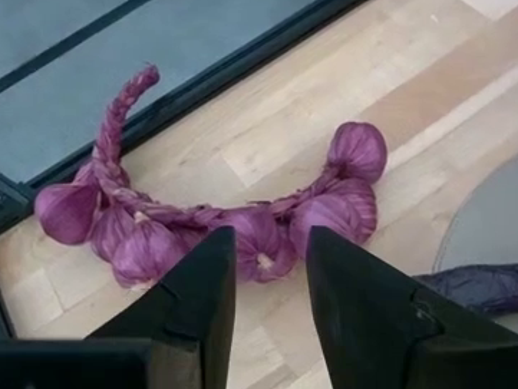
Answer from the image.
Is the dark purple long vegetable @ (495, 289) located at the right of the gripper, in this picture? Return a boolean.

true

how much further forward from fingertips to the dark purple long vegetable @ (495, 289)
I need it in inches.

Close to 6.2 in.

